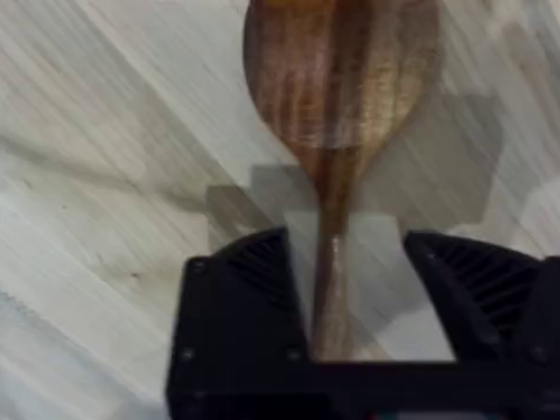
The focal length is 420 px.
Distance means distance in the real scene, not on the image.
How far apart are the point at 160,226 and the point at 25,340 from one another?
112mm

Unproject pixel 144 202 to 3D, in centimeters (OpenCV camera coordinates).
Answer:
(-6.4, -0.4, 19.7)

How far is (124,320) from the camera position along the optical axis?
22.6 centimetres

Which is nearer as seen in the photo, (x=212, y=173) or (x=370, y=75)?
(x=370, y=75)

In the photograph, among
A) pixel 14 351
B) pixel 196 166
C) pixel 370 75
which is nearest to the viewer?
pixel 370 75

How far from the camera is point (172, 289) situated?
21.8 cm

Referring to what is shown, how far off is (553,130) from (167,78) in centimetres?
16.5

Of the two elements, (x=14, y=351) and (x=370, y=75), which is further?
(x=14, y=351)

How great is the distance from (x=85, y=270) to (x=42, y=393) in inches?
3.95

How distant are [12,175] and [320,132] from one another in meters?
0.14

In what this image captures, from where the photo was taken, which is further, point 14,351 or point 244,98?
point 14,351

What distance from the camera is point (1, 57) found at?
0.17 meters

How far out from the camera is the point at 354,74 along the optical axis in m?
0.16

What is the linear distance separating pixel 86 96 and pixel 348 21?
0.11m

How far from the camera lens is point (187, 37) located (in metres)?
0.17

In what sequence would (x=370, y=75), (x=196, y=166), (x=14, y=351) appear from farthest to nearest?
(x=14, y=351) > (x=196, y=166) > (x=370, y=75)

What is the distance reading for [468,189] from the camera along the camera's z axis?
7.81 inches

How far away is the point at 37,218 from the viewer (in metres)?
0.20

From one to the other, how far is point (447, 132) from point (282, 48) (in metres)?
0.08

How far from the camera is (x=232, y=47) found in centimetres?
16.9

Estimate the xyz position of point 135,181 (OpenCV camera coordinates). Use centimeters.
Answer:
(-6.6, -1.3, 19.2)

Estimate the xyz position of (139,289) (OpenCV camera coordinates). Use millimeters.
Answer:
(-74, 42, 218)

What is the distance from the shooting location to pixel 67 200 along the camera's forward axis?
19.5cm
